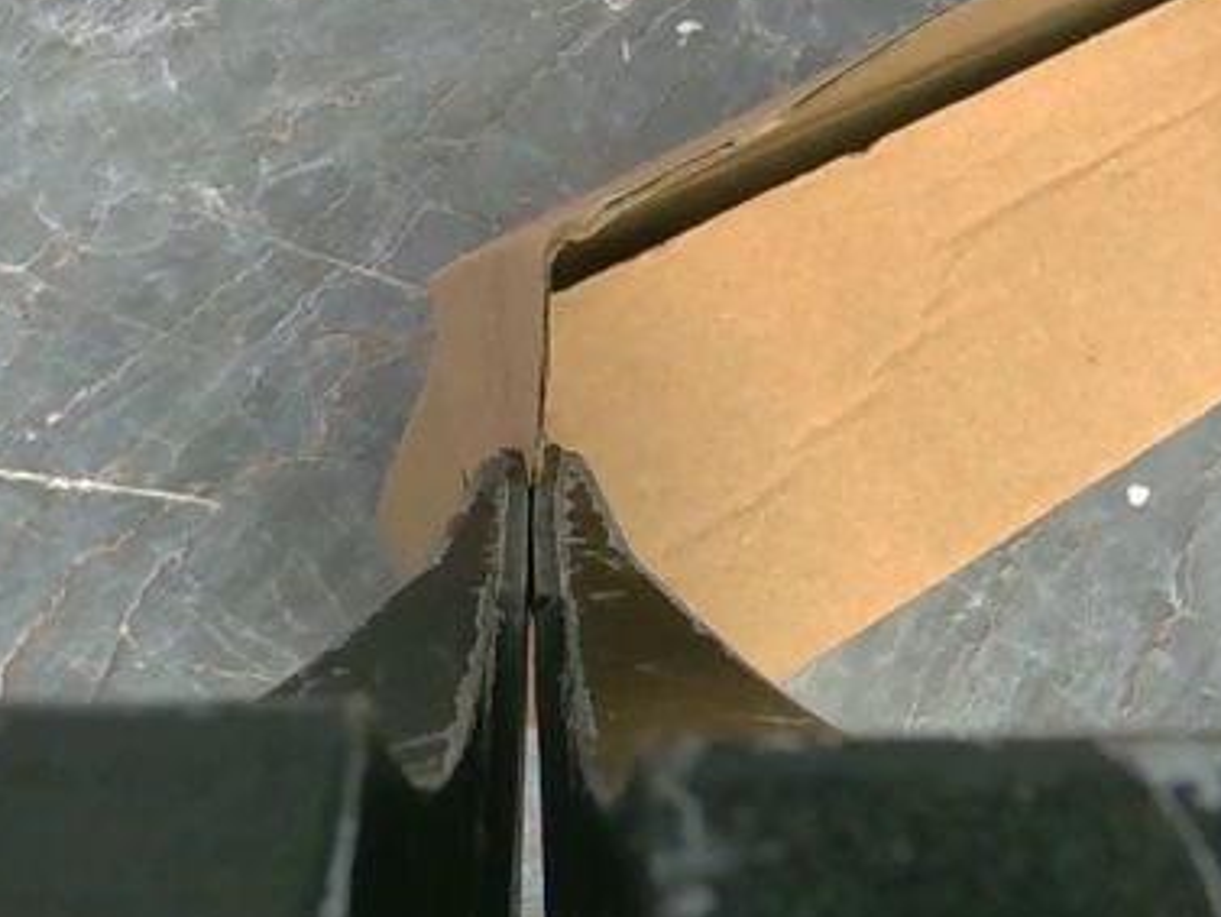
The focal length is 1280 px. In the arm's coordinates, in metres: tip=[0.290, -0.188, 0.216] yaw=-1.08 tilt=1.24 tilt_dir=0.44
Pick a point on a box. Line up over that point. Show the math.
Box: pixel (837, 345)
Spot straight below the gripper: (424, 654)
Error right in the picture ≈ 0.044 m
Error up in the picture ≈ 0.022 m
Picture right, in the arm's axes = (cos(yaw), sin(yaw)) = (cos(-1.08), sin(-1.08)) = (0.471, -0.882)
Picture up, in the arm's axes = (-sin(yaw), cos(yaw)) = (0.882, 0.471)
Move = error right * picture right + error up * picture up = 0.044 * (0.471, -0.882) + 0.022 * (0.882, 0.471) = (0.040, -0.028) m
Goal = tip + move = (0.290, -0.188) + (0.040, -0.028) = (0.330, -0.216) m
Distance to move = sqrt(0.040^2 + (-0.028)^2) = 0.049 m
Lined up before moving (within 0.02 m)? 0.049 >= 0.02, so no
